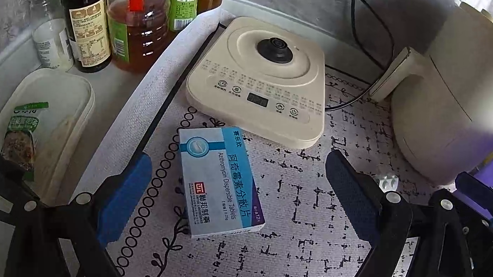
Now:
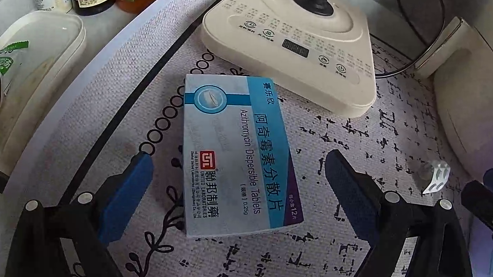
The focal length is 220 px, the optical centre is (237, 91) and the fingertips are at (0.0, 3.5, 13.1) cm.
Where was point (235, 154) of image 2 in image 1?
[217, 182]
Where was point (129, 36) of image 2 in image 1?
[133, 101]
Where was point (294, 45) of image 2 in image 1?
[257, 97]
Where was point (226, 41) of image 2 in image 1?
[205, 101]
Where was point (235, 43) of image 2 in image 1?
[211, 102]
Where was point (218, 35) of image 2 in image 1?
[198, 95]
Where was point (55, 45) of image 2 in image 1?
[70, 104]
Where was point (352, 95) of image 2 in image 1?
[302, 133]
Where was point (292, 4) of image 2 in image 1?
[257, 57]
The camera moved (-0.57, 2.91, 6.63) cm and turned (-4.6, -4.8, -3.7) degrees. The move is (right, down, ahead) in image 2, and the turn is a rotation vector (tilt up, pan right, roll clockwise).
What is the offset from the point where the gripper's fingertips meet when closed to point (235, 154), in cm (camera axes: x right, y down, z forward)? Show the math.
Same point in image 1: (217, 182)
Lens distortion: small
Without the rotation = (217, 182) rotated by (4.6, 4.8, 3.7) degrees = (231, 161)
Shift in y = 161 - 154 = 7 px, too small to triangulate
Depth ≈ 11.9 cm
Right of the camera = (x - centre x) × depth / focal length = (235 - 237) × 11.9 / 220 = -0.1 cm
Down from the camera = (y - centre y) × depth / focal length = (154 - 91) × 11.9 / 220 = 3.4 cm
From the fingertips = (right, down, depth) - fingertips = (-0.1, 3.4, 11.9) - (0.0, 3.5, 13.1) = (-0.1, -0.1, -1.2) cm
Between the fingers? yes
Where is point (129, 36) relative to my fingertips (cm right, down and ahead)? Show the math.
Same point in image 1: (133, 101)
Lens distortion: too large to triangulate
Depth ≈ 14.6 cm
Right of the camera ≈ -8.1 cm
Down from the camera ≈ -4.1 cm
From the fingertips = (right, down, depth) - fingertips = (-8.1, -4.1, 14.6) - (0.0, 3.5, 13.1) = (-8.1, -7.6, 1.5) cm
Between the fingers? no
